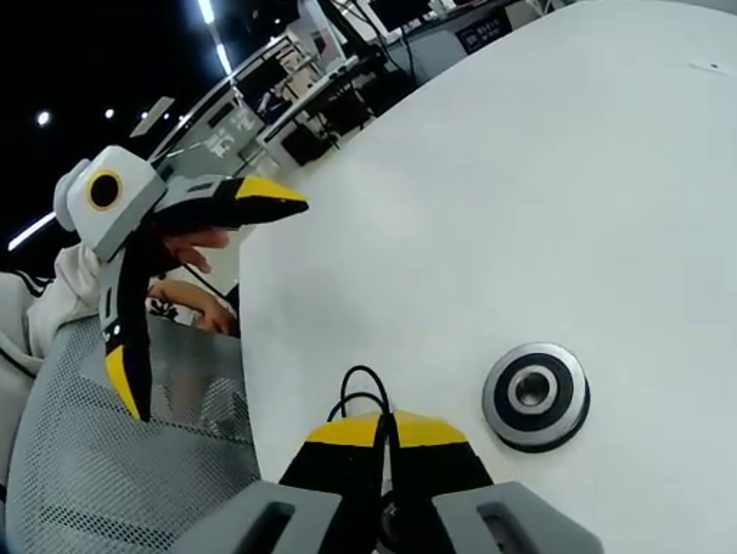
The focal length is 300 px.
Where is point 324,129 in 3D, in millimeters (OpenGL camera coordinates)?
(-577, 1890, -3564)

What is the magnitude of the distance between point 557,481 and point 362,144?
0.468 metres

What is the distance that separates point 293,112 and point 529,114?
0.504 m

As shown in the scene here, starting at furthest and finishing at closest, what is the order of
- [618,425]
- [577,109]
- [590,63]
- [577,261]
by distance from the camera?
[590,63], [577,109], [577,261], [618,425]

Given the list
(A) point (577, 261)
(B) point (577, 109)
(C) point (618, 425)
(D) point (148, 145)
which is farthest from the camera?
(D) point (148, 145)

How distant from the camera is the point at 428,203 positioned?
0.238 metres

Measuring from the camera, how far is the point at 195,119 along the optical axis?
4132mm

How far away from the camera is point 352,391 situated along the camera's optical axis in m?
0.169

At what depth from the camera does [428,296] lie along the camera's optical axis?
17.9 centimetres

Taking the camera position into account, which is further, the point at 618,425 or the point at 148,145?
the point at 148,145

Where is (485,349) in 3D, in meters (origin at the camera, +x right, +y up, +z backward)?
(0.056, -0.035, -0.136)

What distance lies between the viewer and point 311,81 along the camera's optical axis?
359.2 cm

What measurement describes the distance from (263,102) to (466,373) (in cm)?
391.7

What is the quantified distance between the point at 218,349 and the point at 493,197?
288 millimetres

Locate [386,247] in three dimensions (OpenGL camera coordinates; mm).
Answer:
(14, 23, -235)

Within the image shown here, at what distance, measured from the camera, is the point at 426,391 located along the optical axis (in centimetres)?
14.1

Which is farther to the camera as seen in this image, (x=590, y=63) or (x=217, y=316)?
(x=217, y=316)

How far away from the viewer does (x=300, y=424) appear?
175mm

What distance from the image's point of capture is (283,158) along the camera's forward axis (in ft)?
12.142

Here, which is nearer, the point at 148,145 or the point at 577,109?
the point at 577,109

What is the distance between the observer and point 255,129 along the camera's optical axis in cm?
435.1

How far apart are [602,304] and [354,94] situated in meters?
3.399

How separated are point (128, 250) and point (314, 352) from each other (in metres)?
0.162
